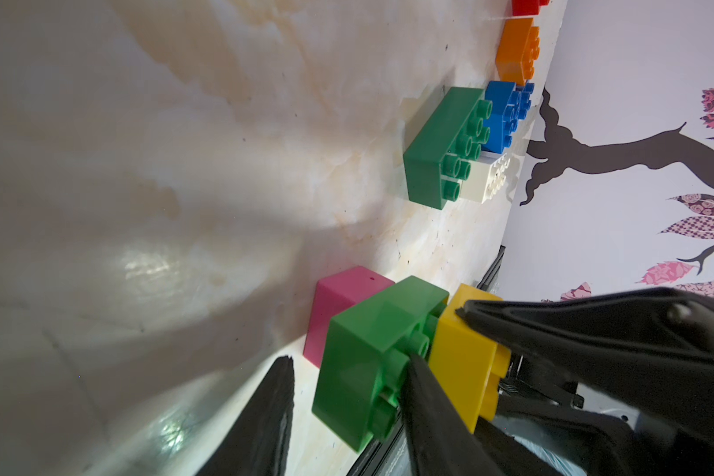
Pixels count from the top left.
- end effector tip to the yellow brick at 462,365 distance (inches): 1.5
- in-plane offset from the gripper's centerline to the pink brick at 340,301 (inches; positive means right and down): -0.1, -0.5
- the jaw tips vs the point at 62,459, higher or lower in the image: higher
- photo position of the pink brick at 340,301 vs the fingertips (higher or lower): higher
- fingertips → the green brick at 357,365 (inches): 0.6
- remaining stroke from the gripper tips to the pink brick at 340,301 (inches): 0.7
